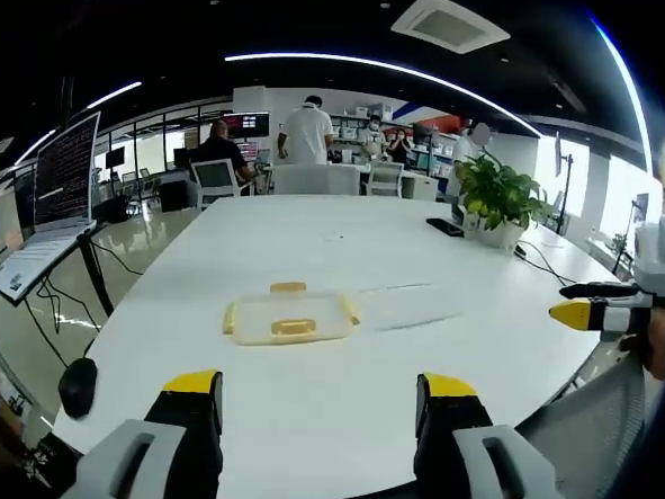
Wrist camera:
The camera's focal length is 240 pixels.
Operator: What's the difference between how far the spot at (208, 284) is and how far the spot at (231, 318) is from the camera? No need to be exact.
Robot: Roughly 83 mm.
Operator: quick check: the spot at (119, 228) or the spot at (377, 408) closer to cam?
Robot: The spot at (377, 408).
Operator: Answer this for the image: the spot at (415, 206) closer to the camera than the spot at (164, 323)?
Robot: No.
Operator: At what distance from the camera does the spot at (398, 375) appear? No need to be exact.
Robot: Roughly 259 mm.
